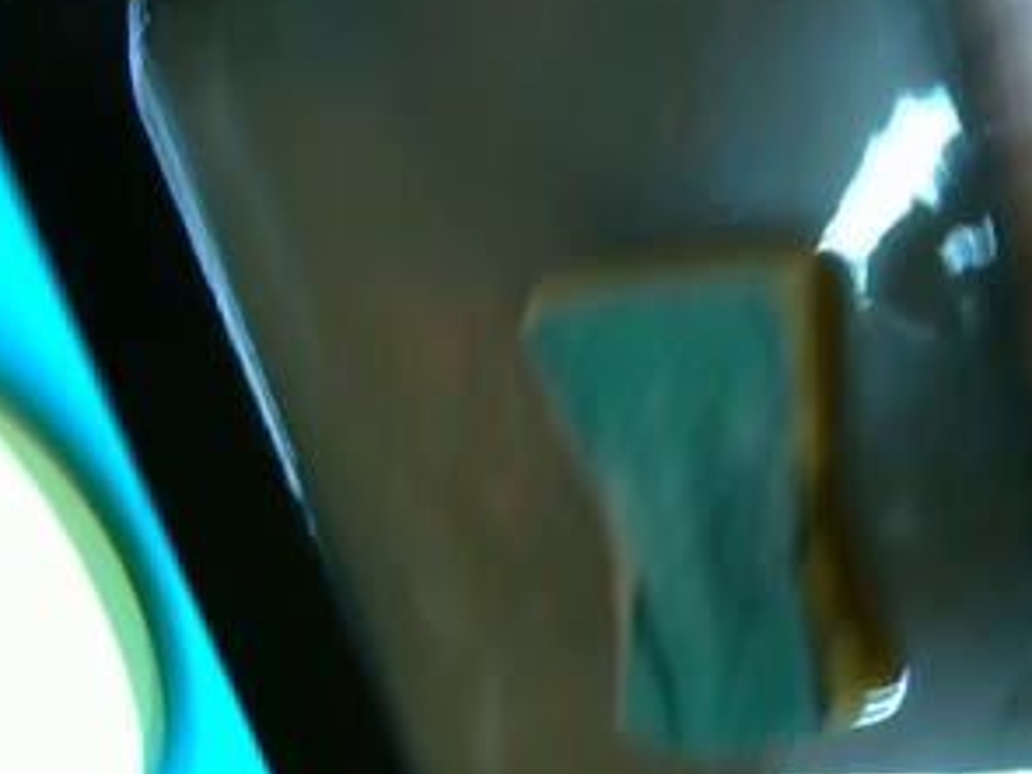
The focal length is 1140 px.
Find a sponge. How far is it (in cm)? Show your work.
Location: (680, 348)
Edges: (674, 265), (749, 746)
Size in the image = √((749 - 674)² + (746 - 265)²) = 487 px
True size ≈ 9.3 cm
Depth = focal length × true size / size in the image = 1140 × 9.3 / 487 = 21.8 cm
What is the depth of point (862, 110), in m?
0.201
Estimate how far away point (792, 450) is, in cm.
20.9
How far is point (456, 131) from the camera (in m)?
0.230
